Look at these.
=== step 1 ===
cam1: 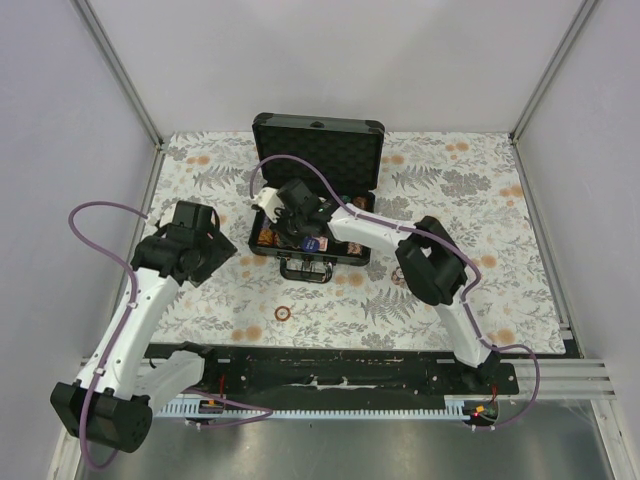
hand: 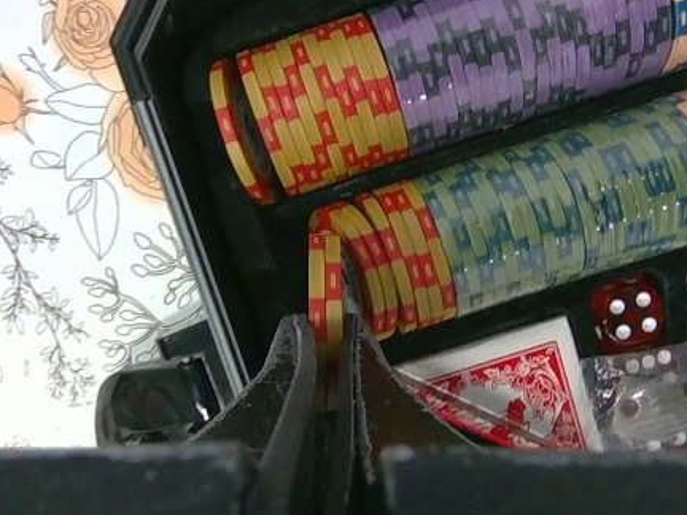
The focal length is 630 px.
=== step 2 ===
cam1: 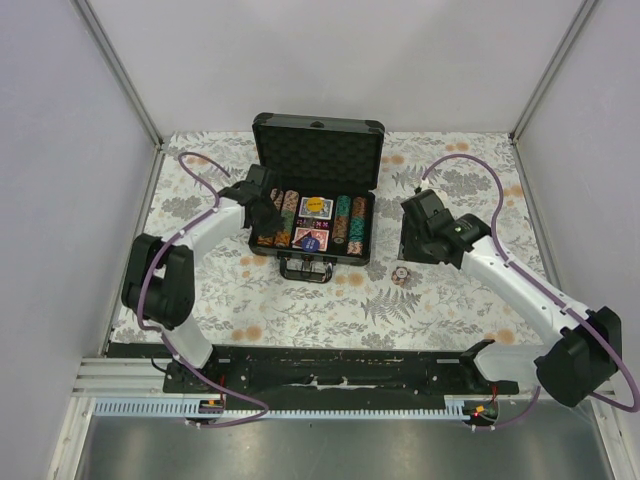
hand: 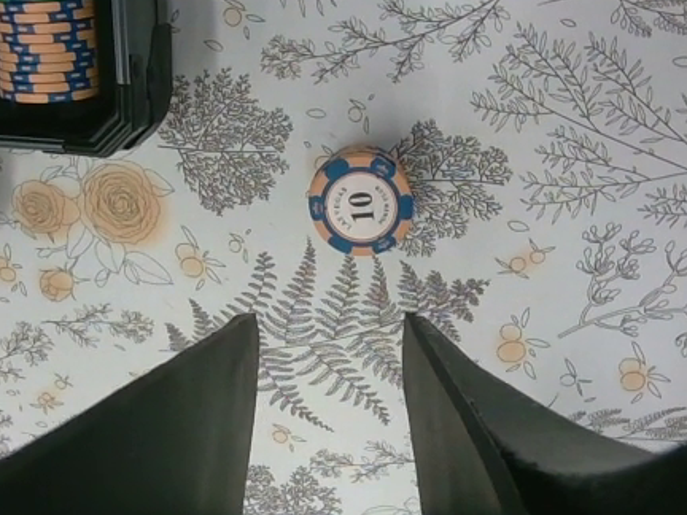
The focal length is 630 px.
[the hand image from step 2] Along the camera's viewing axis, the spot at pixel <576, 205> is 266 mm out.
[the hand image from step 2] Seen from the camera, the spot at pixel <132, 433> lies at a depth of 78 mm.
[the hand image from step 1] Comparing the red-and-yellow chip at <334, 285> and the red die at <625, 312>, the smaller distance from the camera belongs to the red-and-yellow chip.
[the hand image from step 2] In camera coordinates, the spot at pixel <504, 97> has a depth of 255 mm.
